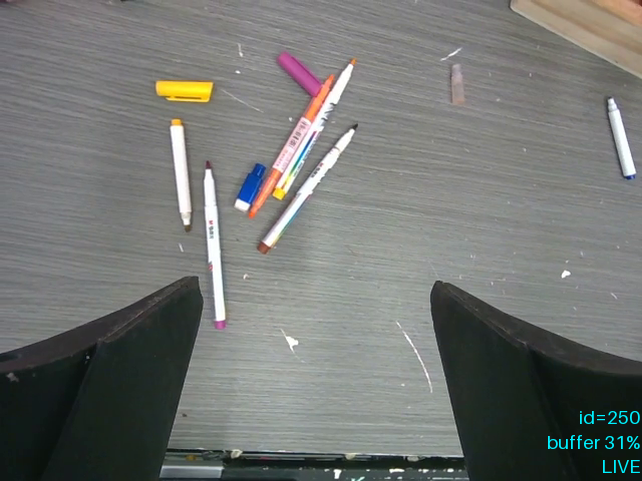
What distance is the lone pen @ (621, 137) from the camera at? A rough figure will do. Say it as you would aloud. fifteen inches
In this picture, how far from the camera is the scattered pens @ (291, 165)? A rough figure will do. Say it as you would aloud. thirteen inches
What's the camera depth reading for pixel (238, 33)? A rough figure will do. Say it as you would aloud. twelve inches
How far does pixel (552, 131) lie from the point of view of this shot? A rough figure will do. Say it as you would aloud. fifteen inches
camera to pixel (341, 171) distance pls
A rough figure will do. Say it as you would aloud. thirteen inches
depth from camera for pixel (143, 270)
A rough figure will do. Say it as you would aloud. twelve inches
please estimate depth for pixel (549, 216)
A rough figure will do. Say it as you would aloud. fifteen inches
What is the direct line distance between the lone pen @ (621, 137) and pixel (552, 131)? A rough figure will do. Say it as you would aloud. three inches
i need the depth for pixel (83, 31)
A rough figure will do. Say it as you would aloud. twelve inches
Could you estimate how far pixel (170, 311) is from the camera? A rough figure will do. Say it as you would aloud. five inches
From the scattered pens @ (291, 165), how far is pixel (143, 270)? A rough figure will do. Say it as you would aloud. six inches
